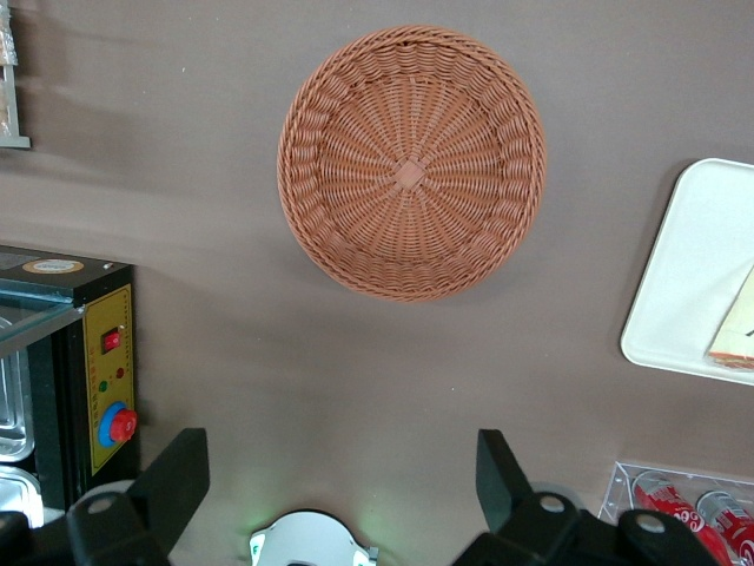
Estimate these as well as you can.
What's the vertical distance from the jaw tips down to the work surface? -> about 430 mm
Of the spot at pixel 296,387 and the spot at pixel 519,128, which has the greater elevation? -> the spot at pixel 519,128
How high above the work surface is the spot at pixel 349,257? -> about 32 mm
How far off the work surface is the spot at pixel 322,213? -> about 21 mm
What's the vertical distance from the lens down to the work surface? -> about 570 mm
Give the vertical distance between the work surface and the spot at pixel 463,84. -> about 17 mm
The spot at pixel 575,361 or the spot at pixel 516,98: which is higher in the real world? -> the spot at pixel 516,98
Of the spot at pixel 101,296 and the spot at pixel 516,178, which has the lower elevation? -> the spot at pixel 516,178
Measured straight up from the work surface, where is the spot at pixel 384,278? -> about 38 mm
